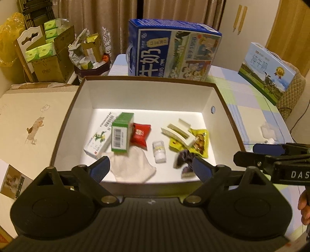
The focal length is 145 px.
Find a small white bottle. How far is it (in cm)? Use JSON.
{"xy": [159, 152], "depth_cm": 31.7}
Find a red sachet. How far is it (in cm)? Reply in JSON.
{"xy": [139, 134], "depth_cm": 33.9}
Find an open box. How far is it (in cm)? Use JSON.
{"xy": [147, 80], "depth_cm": 33.7}
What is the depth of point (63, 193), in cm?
5.6
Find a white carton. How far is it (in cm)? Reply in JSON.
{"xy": [101, 136], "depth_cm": 32.1}
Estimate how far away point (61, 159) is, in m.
0.210
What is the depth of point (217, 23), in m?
1.068
